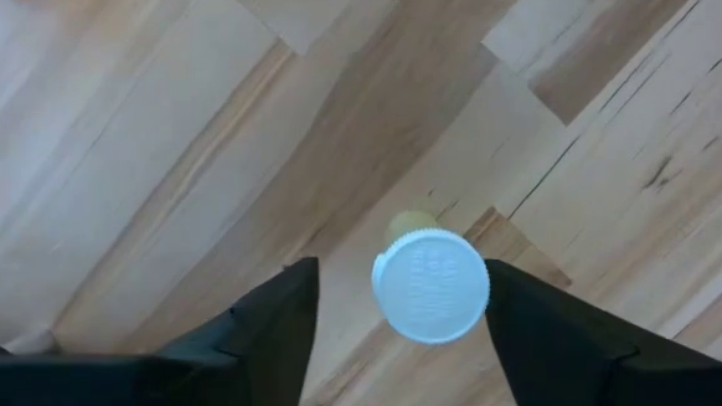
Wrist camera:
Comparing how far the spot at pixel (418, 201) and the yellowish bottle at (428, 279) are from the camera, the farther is the spot at pixel (418, 201).
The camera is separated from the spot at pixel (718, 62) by 13.8 cm.
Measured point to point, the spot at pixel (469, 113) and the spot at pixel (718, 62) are 8.9 cm apart.
